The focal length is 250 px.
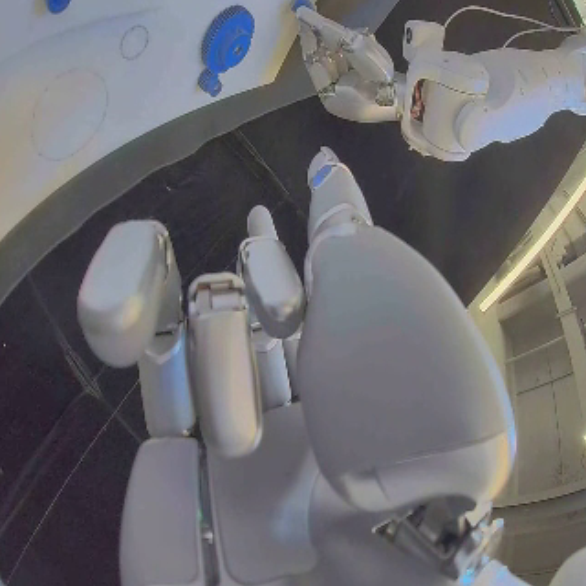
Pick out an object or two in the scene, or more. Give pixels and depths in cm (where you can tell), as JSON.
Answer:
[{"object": "board", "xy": [50, 17]}, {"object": "gear", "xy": [229, 33], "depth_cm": 17.9}]

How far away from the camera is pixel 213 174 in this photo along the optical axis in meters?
0.84

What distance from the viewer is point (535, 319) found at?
1.96 m

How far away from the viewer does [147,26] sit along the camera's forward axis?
12.3 centimetres

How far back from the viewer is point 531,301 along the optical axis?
1.95 meters

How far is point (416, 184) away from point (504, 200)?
1.515 ft

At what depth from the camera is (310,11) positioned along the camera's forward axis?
20.7 cm

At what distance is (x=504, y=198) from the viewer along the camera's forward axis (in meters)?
0.82

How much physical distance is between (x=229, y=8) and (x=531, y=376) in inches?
132.70

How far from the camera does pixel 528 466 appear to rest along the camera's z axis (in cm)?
164.5

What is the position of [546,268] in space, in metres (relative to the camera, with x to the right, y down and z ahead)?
(2.610, -0.112, 1.680)

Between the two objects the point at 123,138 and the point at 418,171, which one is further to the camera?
the point at 418,171

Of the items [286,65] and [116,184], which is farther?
[286,65]

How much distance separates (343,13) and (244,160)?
651 millimetres

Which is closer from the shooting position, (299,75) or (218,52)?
(218,52)

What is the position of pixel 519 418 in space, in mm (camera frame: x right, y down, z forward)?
(2435, 1247, 1902)

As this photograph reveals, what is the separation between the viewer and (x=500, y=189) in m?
0.81

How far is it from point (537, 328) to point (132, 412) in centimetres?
345.4
